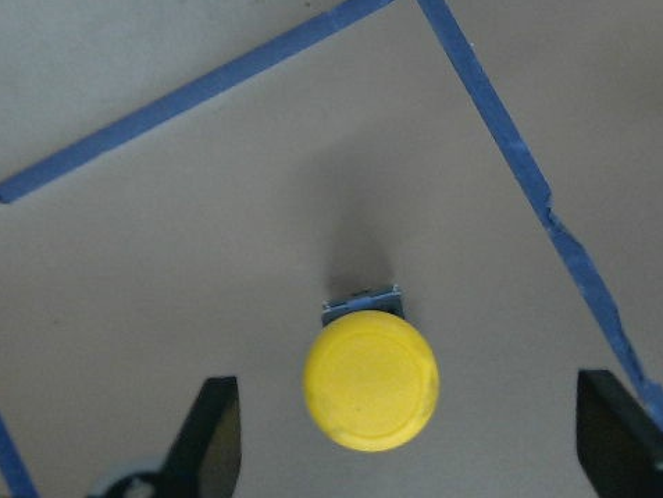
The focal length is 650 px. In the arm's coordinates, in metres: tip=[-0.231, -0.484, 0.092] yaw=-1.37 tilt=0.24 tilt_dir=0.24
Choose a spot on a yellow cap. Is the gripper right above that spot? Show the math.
Yellow cap: pixel (371, 369)
Spot straight below the gripper: (401, 379)
Gap right in the picture ≈ -0.008 m
Gap up in the picture ≈ 0.003 m
Picture right, in the arm's axes = (cos(yaw), sin(yaw)) = (cos(-1.37), sin(-1.37)) = (0.199, -0.980)
Picture up, in the arm's axes = (-sin(yaw), cos(yaw)) = (0.980, 0.199)
Move = gap right · picture right + gap up · picture up = -0.008 · (0.199, -0.980) + 0.003 · (0.980, 0.199) = (0.001, 0.008) m
New position = tip + move = (-0.231, -0.484) + (0.001, 0.008) = (-0.230, -0.476) m
Distance to move = √(0.001² + 0.008²) = 0.008 m
Lined up (within 0.02 m)? 0.008 < 0.02, so yes
